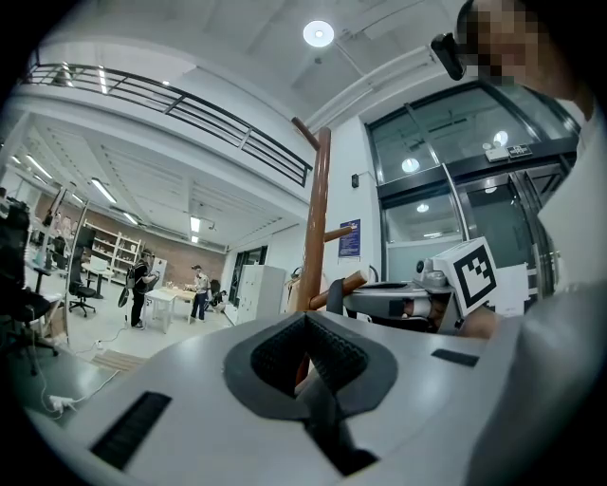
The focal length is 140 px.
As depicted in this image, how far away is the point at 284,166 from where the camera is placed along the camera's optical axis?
2.461 m

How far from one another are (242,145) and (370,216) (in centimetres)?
216.7

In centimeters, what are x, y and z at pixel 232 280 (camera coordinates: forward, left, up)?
(546.3, 292.2, -158.4)

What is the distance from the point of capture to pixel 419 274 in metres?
0.161

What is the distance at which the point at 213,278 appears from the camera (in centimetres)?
532.4

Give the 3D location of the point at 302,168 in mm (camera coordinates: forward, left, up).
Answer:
(2794, 33, 1539)

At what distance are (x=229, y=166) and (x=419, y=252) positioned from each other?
100.02 inches

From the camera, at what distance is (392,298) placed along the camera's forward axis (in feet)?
0.457

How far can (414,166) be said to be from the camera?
1.653 metres

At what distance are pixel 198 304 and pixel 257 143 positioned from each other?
449.5 cm

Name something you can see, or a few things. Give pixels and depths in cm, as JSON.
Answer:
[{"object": "strap", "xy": [335, 296], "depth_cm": 16.6}]

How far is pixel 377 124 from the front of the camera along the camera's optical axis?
7.626ft

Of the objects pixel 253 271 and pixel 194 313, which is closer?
pixel 253 271

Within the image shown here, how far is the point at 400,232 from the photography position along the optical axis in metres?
1.655

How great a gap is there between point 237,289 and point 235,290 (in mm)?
161

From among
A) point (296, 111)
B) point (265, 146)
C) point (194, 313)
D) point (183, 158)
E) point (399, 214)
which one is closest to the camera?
point (183, 158)

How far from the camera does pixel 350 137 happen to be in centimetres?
225.3

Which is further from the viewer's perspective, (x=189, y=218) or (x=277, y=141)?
(x=189, y=218)
